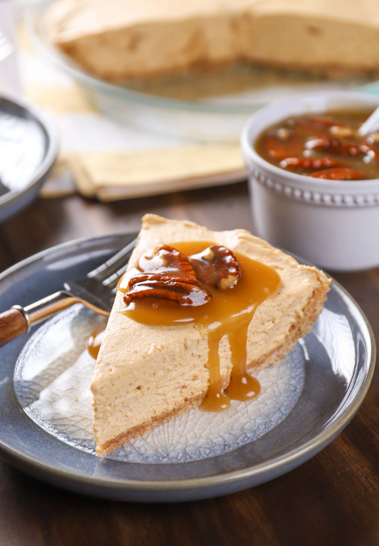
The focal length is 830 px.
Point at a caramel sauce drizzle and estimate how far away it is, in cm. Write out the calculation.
Pixel: (215, 321)
Opposite edges: (191, 241), (242, 400)
Apparent size = sqrt((242 - 191)^2 + (400 - 241)^2) = 167 px
True size: about 6.2 cm
Depth = focal length * true size / apparent size = 830 * 6.2 / 167 = 30.8 cm
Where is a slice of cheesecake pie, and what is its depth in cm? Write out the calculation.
Pixel: (196, 325)
Opposite edges: (94, 412), (281, 251)
Apparent size = sqrt((281 - 94)^2 + (412 - 251)^2) = 247 px
True size: about 9.2 cm
Depth = focal length * true size / apparent size = 830 * 9.2 / 247 = 30.9 cm
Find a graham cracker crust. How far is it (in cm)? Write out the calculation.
Pixel: (225, 380)
Opposite edges: (96, 454), (329, 284)
Apparent size = sqrt((329 - 96)^2 + (454 - 284)^2) = 288 px
True size: about 11.5 cm
Depth = focal length * true size / apparent size = 830 * 11.5 / 288 = 33.1 cm
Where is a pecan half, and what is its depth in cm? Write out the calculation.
Pixel: (166, 278)
Opposite edges: (136, 273), (208, 290)
Apparent size = sqrt((208 - 136)^2 + (290 - 273)^2) = 74 px
True size: about 2.8 cm
Depth = focal length * true size / apparent size = 830 * 2.8 / 74 = 31.4 cm
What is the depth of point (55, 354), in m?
0.329
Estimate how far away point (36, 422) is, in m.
0.298
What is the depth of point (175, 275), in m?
0.307
